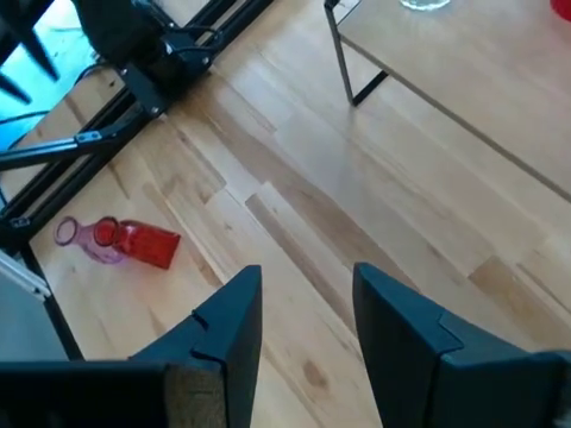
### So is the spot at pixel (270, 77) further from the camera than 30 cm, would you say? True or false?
true

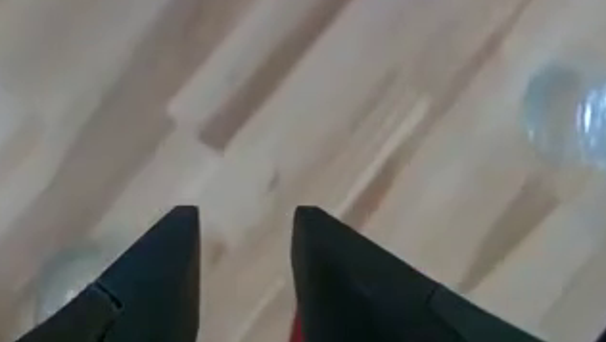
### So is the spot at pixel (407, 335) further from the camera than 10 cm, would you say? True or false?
false

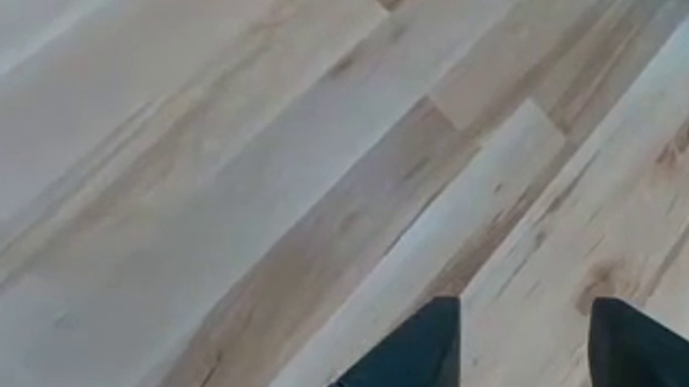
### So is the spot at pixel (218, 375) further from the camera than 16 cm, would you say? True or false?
true

